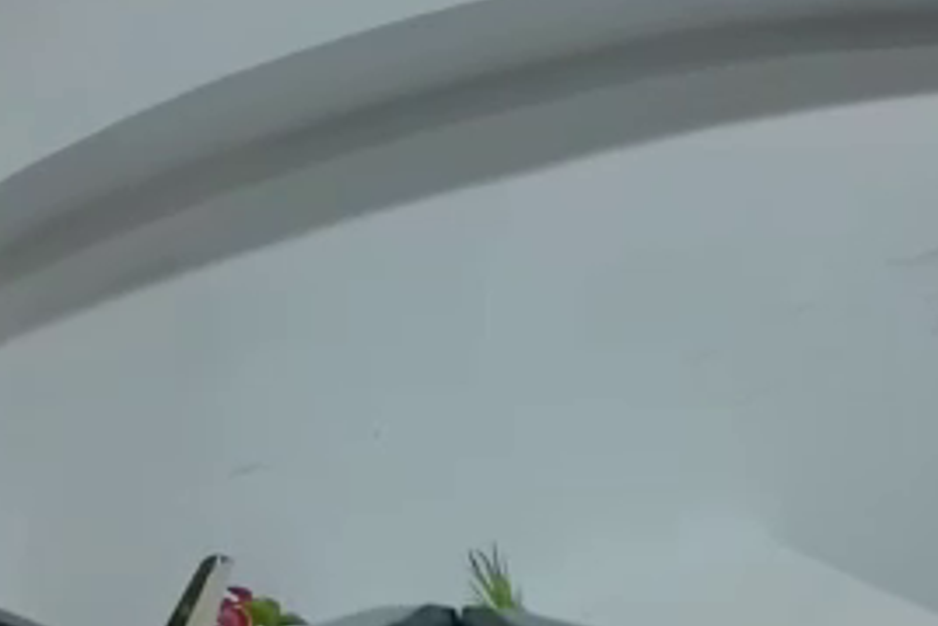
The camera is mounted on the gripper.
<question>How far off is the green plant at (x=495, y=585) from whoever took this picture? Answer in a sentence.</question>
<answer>That's 56 centimeters.</answer>
